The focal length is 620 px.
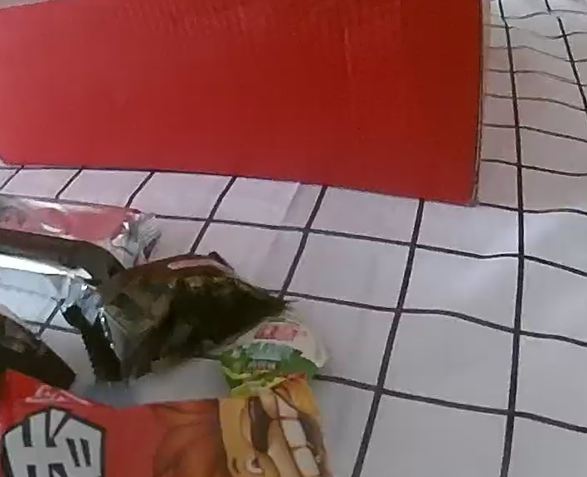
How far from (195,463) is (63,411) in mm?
28

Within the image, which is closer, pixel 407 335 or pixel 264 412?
pixel 264 412

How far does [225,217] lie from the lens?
10.92 inches

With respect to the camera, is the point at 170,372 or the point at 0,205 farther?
the point at 0,205

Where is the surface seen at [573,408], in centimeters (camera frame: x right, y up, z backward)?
(9.6, -5.1, -18.8)

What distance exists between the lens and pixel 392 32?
0.222m

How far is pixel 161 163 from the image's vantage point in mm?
307

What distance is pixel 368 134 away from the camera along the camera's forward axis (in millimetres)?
260

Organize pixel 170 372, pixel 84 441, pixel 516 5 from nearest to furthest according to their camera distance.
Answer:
pixel 84 441 → pixel 170 372 → pixel 516 5

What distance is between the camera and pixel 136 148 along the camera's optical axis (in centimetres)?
30.5

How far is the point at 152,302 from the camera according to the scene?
199 millimetres

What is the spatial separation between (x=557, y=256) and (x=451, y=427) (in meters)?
0.097

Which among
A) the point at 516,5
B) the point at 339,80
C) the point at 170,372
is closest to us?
the point at 170,372

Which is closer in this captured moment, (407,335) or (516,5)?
(407,335)

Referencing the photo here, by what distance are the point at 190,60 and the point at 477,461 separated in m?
0.192

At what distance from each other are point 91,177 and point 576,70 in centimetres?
31.4

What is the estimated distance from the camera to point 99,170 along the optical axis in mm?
324

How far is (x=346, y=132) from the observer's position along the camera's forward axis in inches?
10.32

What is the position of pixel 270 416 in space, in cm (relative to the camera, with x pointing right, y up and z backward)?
(-0.4, -3.6, -12.1)

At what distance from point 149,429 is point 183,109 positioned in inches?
7.58

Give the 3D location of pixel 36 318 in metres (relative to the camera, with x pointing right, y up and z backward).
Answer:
(-0.107, -0.031, -0.241)

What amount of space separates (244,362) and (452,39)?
0.457 ft

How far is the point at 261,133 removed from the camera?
0.276m
